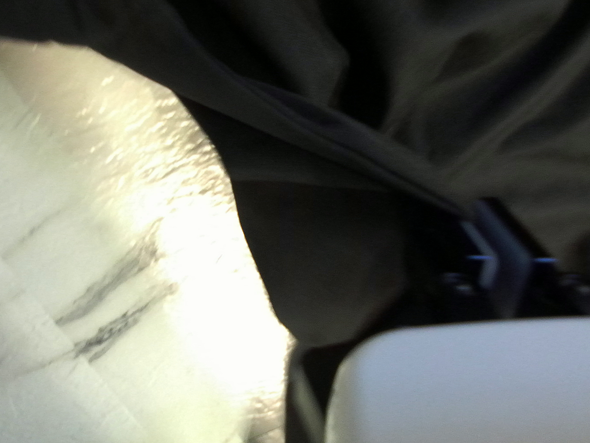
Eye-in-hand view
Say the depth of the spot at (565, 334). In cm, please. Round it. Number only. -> 8
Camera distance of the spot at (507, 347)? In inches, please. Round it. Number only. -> 3
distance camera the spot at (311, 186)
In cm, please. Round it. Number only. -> 19
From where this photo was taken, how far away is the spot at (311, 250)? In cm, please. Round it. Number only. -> 20
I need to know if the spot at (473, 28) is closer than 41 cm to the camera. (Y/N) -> Y
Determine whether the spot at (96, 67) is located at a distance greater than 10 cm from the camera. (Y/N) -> Y
